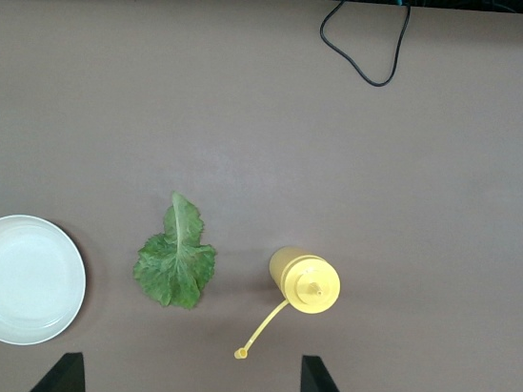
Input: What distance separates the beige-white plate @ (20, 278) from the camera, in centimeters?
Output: Approximately 57cm.
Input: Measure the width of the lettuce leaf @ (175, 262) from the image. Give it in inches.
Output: It's about 4in across.
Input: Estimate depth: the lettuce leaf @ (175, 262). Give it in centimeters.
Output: About 56cm.
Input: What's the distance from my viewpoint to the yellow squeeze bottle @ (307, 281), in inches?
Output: Close to 16in.
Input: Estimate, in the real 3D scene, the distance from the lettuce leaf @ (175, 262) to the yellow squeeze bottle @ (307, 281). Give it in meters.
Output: That's roughly 0.22m.
